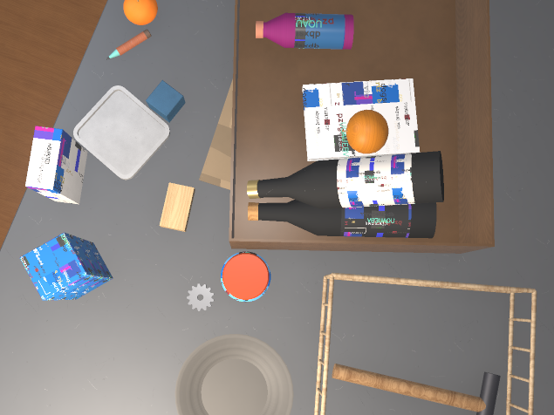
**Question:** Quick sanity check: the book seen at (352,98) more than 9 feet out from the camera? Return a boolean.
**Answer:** false

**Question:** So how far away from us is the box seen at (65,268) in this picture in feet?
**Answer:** approximately 3.3 feet

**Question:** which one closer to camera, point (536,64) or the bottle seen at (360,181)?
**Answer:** the bottle seen at (360,181)

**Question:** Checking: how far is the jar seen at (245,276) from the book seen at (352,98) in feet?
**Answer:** approximately 1.2 feet

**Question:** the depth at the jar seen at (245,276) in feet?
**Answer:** approximately 3.6 feet

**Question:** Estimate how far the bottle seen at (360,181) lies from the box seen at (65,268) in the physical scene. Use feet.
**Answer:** approximately 1.5 feet

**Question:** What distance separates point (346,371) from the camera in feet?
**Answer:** approximately 3.9 feet

